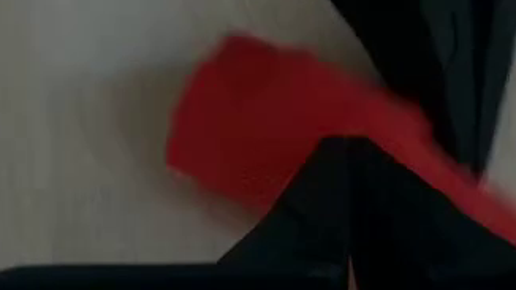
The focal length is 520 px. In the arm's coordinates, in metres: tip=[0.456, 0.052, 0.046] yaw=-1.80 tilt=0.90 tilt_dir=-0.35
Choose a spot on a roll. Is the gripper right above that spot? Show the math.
Roll: at (260, 125)
Going straight down, the gripper lands at: (310, 215)
Gap right in the picture ≈ -0.019 m
Gap up in the picture ≈ 0.009 m
Picture right, in the arm's axes = (cos(yaw), sin(yaw)) = (cos(-1.80), sin(-1.80)) = (-0.227, -0.974)
Picture up, in the arm's axes = (-sin(yaw), cos(yaw)) = (0.974, -0.227)
Move = gap right · picture right + gap up · picture up = -0.019 · (-0.227, -0.974) + 0.009 · (0.974, -0.227) = (0.013, 0.016) m
Target = tip + move = (0.456, 0.052) + (0.013, 0.016) = (0.469, 0.068) m
Distance to move = √(0.013² + 0.016²) = 0.021 m
Lined up (within 0.02 m)? 0.021 ≥ 0.02, so no
